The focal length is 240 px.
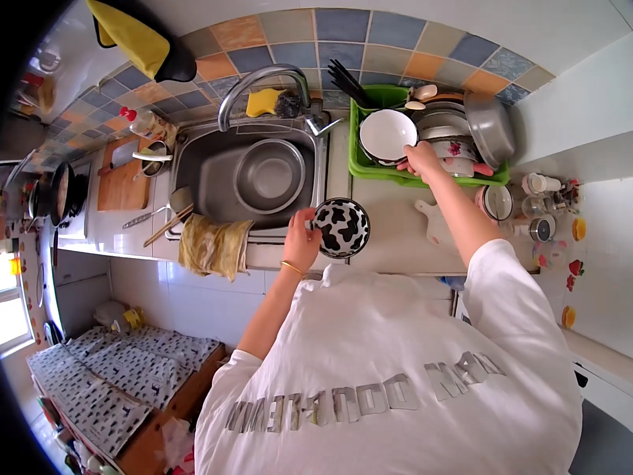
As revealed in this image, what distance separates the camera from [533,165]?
1.570 ft

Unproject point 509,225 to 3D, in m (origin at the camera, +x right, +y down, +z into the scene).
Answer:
(0.632, -0.047, 0.622)

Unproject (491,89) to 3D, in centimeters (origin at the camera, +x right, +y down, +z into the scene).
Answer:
(41.0, -37.7, 40.0)

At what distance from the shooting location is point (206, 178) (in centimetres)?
86.7

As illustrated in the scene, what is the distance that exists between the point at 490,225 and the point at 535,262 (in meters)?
0.485

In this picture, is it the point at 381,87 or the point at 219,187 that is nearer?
the point at 381,87

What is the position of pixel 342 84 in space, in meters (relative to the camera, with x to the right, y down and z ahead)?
(0.042, -0.316, 0.429)

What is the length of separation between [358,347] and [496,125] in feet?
1.673

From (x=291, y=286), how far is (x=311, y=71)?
485mm

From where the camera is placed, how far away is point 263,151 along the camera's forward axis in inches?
33.59

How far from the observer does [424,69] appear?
41.4 cm

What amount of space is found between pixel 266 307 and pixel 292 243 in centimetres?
12.9

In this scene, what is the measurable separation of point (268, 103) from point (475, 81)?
0.517m

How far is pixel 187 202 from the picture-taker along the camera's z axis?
72.4 cm

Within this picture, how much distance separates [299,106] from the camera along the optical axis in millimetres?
541

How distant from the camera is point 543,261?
1.667 feet

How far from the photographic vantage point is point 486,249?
0.994 feet

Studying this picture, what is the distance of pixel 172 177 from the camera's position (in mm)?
721

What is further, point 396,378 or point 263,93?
point 263,93

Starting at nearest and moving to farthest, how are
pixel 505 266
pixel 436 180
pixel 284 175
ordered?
pixel 505 266 → pixel 436 180 → pixel 284 175

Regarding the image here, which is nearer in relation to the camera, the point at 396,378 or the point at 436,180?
the point at 396,378

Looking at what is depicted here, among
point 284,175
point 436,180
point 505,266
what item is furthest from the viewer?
point 284,175

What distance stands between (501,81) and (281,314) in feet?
2.304
